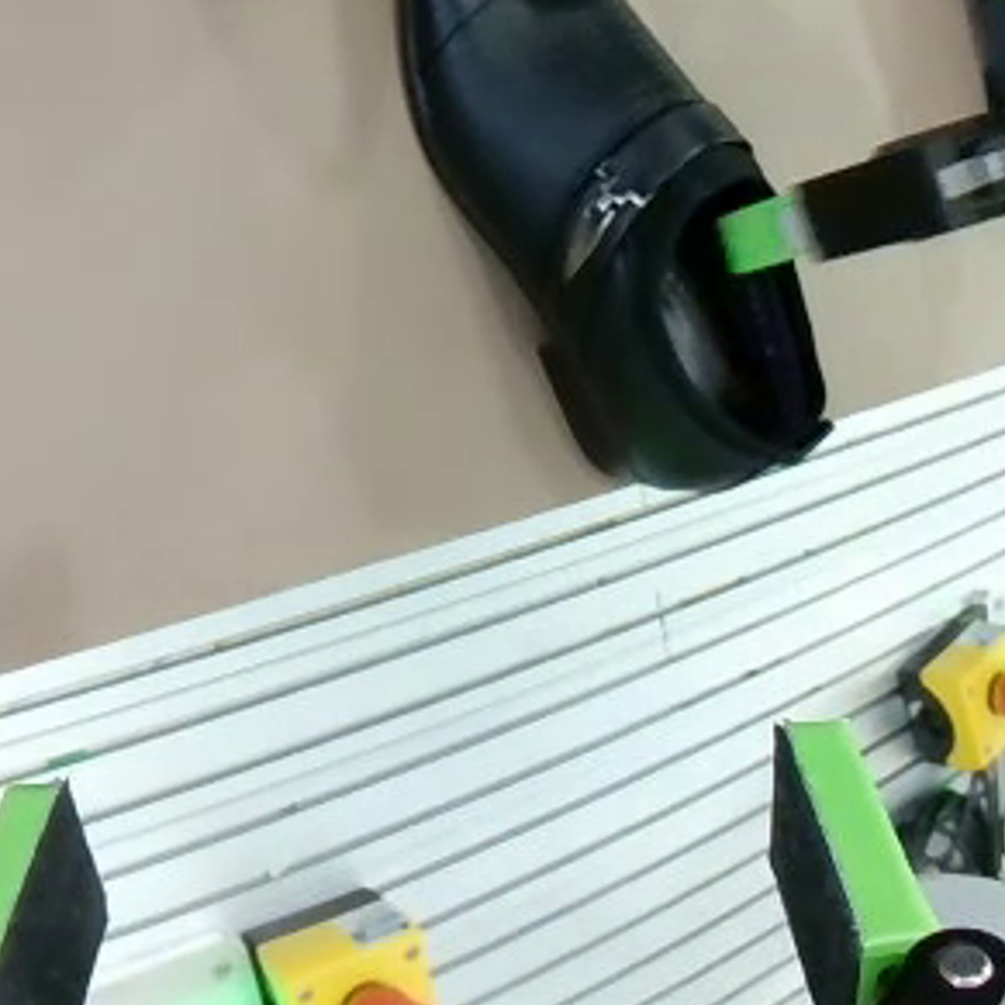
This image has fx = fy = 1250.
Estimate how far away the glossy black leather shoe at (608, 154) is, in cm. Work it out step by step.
True size ≈ 9.8 cm
Endpoints: (476, 225), (704, 104)
Apparent size = √((704 - 476)² + (225 - 104)²) = 258 px
Distance = focal length × true size / apparent size = 1250 × 9.8 / 258 = 47.5 cm
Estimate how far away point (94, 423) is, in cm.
41.6
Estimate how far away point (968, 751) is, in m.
0.783
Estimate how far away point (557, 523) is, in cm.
67.5
